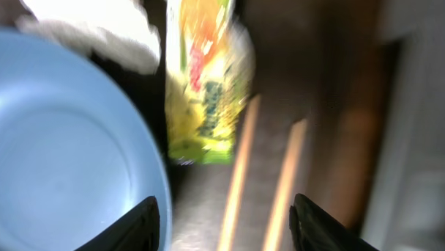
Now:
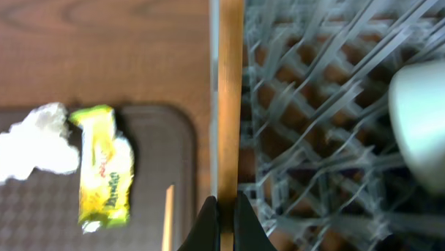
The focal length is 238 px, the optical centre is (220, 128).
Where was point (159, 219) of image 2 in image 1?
[273, 163]
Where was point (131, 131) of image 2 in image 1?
[242, 18]
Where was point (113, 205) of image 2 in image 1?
[210, 131]
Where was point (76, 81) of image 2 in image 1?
out of view
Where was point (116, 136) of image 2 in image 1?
[231, 22]
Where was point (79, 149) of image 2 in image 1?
[158, 34]
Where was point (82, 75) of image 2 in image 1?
out of view
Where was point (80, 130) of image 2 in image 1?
[164, 2]
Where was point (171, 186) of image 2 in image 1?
[297, 120]
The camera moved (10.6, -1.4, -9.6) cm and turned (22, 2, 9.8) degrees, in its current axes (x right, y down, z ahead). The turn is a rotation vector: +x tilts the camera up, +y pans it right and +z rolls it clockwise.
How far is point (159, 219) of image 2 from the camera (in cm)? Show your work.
Same point in image 1: (273, 163)
Lens distortion: small
Corrected for the turn = (273, 163) rotated by (-22, -2, -9.8) degrees = (285, 255)
Disparity in x = 285 - 159 = 126 px
Pixels from centre = 285 - 220 = 65 px
Depth = (focal length · move right - pixels from centre · move ahead) / disparity = (238 · 10.6 - 65 · (-9.6)) / 126 = (2522.8 - (-624)) / 126 = 3146.8 / 126 = 25.0 cm
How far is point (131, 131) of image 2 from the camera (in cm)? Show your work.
Same point in image 1: (242, 18)
Lens distortion: small
Corrected for the turn = (242, 18) rotated by (-22, -2, -9.8) degrees = (222, 115)
Disparity in x = 222 - 131 = 91 px
Pixels from centre = 222 - 220 = 2 px
Depth = (focal length · move right - pixels from centre · move ahead) / disparity = (238 · 10.6 - 2 · (-9.6)) / 91 = (2522.8 - (-19.2)) / 91 = 2542 / 91 = 27.9 cm
